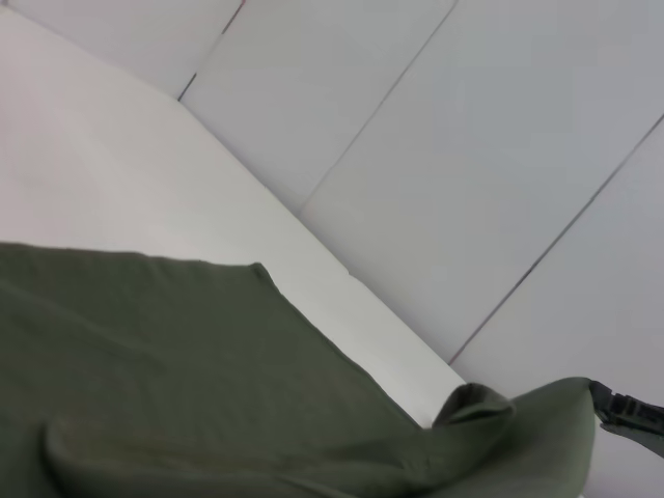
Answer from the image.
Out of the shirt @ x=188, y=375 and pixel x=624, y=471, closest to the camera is the shirt @ x=188, y=375.
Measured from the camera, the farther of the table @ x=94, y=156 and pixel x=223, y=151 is pixel x=223, y=151.
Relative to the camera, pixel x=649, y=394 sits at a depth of 0.88 meters.
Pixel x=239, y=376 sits 0.48 meters from the camera.
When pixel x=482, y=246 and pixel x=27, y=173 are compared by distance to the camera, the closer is pixel x=27, y=173.
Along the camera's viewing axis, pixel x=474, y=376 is 1.00 meters out.
